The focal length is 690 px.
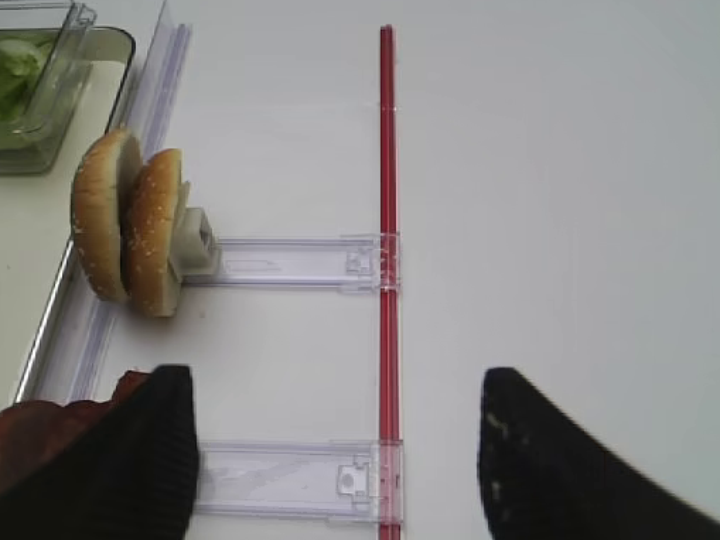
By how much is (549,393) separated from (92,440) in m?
0.311

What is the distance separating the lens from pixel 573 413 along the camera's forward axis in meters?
0.360

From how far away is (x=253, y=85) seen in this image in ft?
1.665

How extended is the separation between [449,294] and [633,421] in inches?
4.48

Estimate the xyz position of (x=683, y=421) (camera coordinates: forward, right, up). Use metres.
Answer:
(0.357, 0.161, -0.075)

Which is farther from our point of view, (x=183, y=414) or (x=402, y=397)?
(x=402, y=397)

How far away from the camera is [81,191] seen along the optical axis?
1.090 ft

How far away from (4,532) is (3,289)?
38.1 centimetres

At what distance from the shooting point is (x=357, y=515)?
1.096ft

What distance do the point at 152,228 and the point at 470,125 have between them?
0.243 meters

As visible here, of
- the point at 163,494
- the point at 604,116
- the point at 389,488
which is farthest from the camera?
the point at 604,116

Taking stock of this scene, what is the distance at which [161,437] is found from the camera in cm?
9.1

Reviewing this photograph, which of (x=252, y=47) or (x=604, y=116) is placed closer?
(x=604, y=116)

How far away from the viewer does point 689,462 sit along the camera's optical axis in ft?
1.135

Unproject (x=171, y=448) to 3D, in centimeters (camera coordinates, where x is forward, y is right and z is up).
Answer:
(8.9, -2.4, -2.3)

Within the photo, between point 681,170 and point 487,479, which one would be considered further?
point 681,170

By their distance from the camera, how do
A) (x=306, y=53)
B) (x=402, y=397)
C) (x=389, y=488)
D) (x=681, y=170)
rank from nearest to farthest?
(x=389, y=488) → (x=402, y=397) → (x=681, y=170) → (x=306, y=53)

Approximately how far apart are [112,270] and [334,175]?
0.550ft

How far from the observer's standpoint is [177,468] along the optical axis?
8.5cm

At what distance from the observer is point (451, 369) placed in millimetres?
375

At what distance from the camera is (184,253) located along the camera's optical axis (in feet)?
1.274

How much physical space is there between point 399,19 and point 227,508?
507 millimetres

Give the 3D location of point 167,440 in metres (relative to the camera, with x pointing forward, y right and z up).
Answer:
(0.095, -0.026, -0.023)
